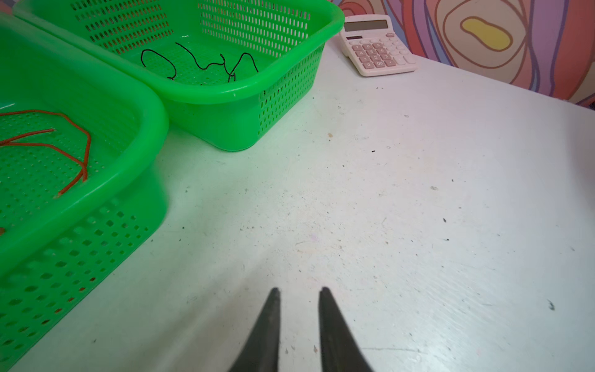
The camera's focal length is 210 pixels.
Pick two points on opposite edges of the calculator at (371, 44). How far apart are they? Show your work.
True span ≈ 12.4 cm
Opposite edges: (341, 48), (401, 41)
Apparent span = √((401 − 341)² + (48 − 41)²) = 60 px
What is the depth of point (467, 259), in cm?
19.1
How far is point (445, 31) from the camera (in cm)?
43.3
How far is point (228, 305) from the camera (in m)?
0.162
